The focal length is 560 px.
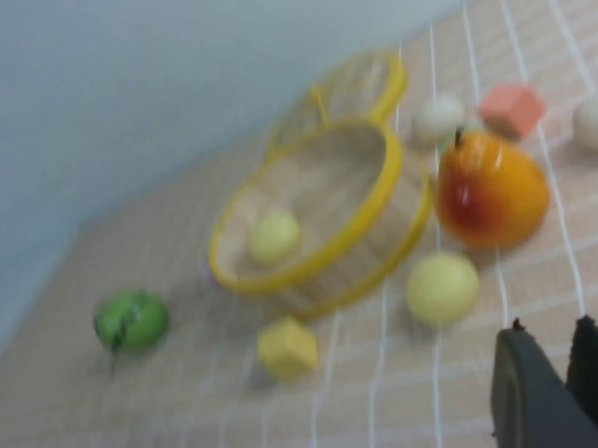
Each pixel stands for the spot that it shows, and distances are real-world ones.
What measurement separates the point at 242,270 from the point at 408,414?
0.821 feet

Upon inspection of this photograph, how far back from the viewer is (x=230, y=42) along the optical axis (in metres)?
0.79

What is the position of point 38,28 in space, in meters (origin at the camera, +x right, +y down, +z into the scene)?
(-0.358, -0.269, 0.805)

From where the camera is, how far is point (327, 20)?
2.453ft

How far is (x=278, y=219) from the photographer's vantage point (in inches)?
20.78

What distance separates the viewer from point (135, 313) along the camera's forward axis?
1.990 ft

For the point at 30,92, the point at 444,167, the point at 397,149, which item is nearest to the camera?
the point at 444,167

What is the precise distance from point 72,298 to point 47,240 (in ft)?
0.80

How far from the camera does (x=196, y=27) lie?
777 mm

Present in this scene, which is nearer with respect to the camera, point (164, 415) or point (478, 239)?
point (478, 239)

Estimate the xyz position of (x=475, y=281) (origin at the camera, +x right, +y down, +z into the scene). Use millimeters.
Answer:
(118, 39, 374)

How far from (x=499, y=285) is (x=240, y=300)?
11.45 inches

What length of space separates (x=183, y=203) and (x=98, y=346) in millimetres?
240

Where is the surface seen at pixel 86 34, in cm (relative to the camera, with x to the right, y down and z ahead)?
(-29.2, -26.2, 80.4)

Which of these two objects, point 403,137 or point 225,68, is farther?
point 225,68

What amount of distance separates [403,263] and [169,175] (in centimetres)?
63.7

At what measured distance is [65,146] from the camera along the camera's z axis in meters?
0.97

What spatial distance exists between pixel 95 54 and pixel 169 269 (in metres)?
0.33

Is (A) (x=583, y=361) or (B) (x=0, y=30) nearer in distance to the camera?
(A) (x=583, y=361)

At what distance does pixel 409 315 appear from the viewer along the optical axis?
406 mm

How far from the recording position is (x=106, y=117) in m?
0.91

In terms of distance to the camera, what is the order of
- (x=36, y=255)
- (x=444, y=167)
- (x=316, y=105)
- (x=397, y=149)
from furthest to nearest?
(x=36, y=255), (x=316, y=105), (x=397, y=149), (x=444, y=167)

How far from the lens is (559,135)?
42.2 cm
